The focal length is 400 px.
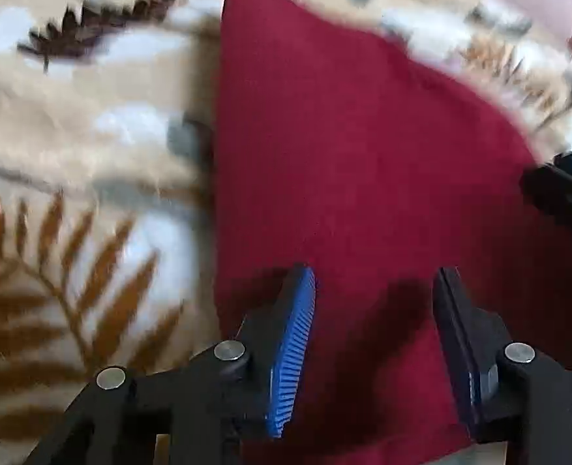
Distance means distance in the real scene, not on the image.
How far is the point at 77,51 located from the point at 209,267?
17.4 cm

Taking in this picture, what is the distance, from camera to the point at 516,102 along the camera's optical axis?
1.205ft

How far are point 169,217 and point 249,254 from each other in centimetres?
5.4

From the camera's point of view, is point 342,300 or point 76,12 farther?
point 76,12

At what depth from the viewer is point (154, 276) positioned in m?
0.16

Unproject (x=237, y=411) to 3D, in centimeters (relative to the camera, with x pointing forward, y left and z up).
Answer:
(7.1, 1.0, -3.4)

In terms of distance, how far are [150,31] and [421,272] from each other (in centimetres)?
24.2

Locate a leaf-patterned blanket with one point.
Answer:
[19, 161]

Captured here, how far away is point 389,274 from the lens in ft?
0.47

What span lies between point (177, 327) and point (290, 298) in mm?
70

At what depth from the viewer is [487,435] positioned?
6.5 centimetres

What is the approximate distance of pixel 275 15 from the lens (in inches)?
8.60

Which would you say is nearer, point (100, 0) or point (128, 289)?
point (128, 289)

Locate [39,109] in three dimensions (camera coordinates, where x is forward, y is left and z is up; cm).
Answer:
(17.4, 13.1, 5.6)

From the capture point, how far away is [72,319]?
0.464ft

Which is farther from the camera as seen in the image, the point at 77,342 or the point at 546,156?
the point at 546,156

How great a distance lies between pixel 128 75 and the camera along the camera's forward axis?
0.22m

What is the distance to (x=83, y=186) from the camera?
16.4 centimetres
